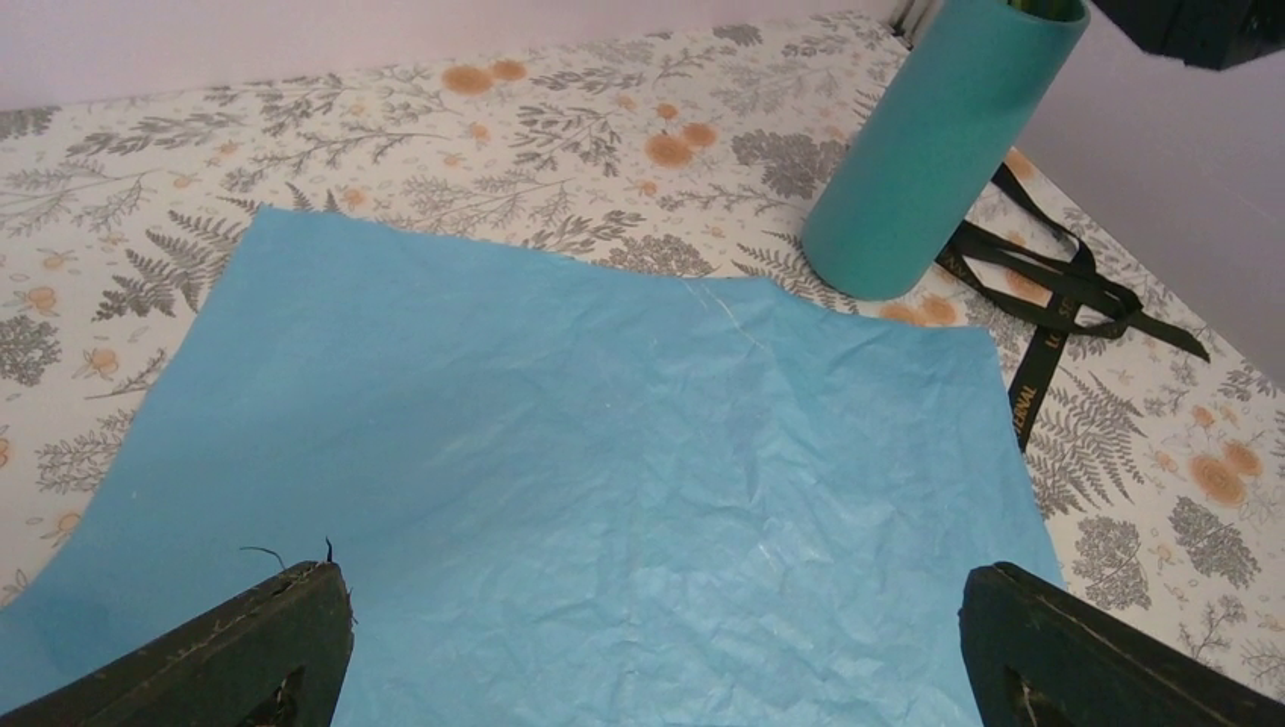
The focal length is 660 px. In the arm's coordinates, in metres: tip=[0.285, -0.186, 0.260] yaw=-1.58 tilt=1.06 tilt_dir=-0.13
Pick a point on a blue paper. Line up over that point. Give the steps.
Blue paper: at (662, 485)
Where the gripper would land: below the picture
Gap right in the picture ≈ 0.058 m
Gap up in the picture ≈ 0.136 m
Picture right, in the arm's axes = (cos(yaw), sin(yaw)) = (cos(-1.58), sin(-1.58)) = (-0.009, -1.000)
Picture up, in the arm's axes = (-sin(yaw), cos(yaw)) = (1.000, -0.009)
Move = gap right * picture right + gap up * picture up = 0.058 * (-0.009, -1.000) + 0.136 * (1.000, -0.009) = (0.135, -0.059) m
Target = tip + move = (0.285, -0.186) + (0.135, -0.059) = (0.420, -0.245) m
Distance to move = sqrt(0.135^2 + (-0.059)^2) = 0.147 m
Lined up before moving (within 0.02 m)? 0.147 >= 0.02, so no
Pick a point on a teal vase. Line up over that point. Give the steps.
Teal vase: at (988, 56)
Where the gripper would land: below the picture
Gap right in the picture ≈ 0.196 m
Gap up in the picture ≈ 0.310 m
Picture right, in the arm's axes = (cos(yaw), sin(yaw)) = (cos(-1.58), sin(-1.58)) = (-0.009, -1.000)
Picture up, in the arm's axes = (-sin(yaw), cos(yaw)) = (1.000, -0.009)
Move = gap right * picture right + gap up * picture up = 0.196 * (-0.009, -1.000) + 0.310 * (1.000, -0.009) = (0.308, -0.199) m
Target = tip + move = (0.285, -0.186) + (0.308, -0.199) = (0.593, -0.385) m
Distance to move = sqrt(0.308^2 + (-0.199)^2) = 0.367 m
Lined up before moving (within 0.02 m)? 0.367 >= 0.02, so no
